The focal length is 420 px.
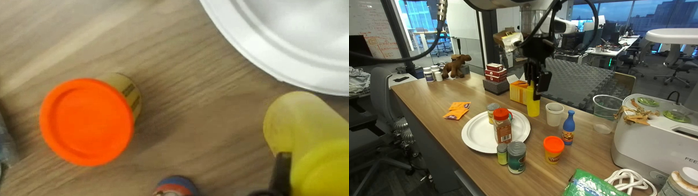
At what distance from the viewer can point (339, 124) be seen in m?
0.151

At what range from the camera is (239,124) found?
0.952 feet

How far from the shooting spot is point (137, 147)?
1.008 feet

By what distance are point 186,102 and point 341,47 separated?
110 millimetres

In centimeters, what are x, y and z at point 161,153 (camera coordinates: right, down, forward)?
(-0.9, 4.0, 30.6)

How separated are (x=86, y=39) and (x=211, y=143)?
107 mm

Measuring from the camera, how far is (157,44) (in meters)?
0.286

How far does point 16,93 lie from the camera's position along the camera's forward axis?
311 millimetres

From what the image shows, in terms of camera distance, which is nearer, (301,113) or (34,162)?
(301,113)

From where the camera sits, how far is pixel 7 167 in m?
0.328

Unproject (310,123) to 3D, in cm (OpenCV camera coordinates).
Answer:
(5.2, 1.0, 15.7)

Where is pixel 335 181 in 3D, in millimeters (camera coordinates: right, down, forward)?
(51, 27, 128)

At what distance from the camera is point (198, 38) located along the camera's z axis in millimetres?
280

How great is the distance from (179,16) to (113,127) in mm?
84

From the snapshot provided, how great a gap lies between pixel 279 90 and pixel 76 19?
0.140 m

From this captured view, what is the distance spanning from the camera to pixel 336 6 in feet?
0.839

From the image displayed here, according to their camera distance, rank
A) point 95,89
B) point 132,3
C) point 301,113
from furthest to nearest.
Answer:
point 132,3, point 95,89, point 301,113

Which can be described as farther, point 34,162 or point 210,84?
point 34,162

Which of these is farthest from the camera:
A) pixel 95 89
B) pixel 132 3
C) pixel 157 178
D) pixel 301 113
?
pixel 157 178

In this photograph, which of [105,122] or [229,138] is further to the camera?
[229,138]

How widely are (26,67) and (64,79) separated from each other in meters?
0.025

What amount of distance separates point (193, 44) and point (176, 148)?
0.075m

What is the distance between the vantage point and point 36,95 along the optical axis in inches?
12.17
